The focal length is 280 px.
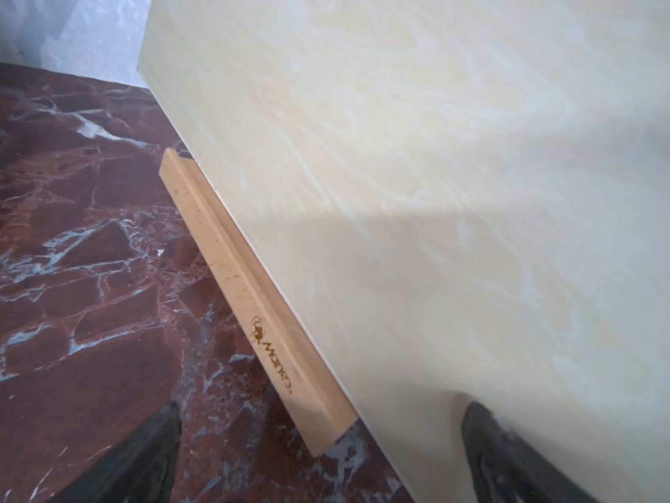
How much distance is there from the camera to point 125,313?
0.17 meters

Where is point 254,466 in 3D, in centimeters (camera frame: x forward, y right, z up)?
(14.4, -4.2, -10.5)

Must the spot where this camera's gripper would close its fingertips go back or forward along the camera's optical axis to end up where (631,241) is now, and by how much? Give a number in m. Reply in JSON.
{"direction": "back", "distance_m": 0.026}

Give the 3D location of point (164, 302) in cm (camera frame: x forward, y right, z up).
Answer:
(18.3, -11.5, -3.2)

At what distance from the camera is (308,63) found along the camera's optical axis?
0.417ft

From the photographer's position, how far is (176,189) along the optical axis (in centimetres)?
18.0

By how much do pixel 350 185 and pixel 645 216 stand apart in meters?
0.08

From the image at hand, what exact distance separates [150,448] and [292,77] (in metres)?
0.14

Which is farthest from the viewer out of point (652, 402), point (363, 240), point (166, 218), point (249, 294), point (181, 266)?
point (166, 218)

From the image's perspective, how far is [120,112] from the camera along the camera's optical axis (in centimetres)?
29.4

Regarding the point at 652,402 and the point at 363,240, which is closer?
the point at 652,402

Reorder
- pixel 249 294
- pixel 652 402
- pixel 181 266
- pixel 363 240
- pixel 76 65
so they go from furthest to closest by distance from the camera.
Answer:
pixel 76 65 > pixel 181 266 > pixel 249 294 > pixel 363 240 > pixel 652 402

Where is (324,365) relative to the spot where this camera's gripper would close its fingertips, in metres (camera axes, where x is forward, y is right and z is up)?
(0.033, 0.000, 0.003)

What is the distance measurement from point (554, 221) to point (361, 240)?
0.193ft

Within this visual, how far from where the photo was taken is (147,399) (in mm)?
148

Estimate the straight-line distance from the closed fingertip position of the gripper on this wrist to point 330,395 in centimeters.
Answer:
2.6

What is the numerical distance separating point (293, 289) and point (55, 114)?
12.79 inches

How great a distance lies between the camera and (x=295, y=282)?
0.14 m

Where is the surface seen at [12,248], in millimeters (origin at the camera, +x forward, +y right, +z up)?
(177, -217, 2)

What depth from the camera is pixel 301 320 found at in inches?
5.26

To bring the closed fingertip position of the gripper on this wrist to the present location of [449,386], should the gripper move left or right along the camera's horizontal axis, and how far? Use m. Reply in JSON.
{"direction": "right", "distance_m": 0.043}

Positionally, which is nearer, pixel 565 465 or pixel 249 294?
pixel 565 465

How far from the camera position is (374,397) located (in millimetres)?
114

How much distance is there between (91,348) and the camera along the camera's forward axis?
0.15 metres

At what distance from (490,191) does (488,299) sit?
0.03 metres

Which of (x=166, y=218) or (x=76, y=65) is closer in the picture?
(x=166, y=218)

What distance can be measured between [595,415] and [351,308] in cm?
7.5
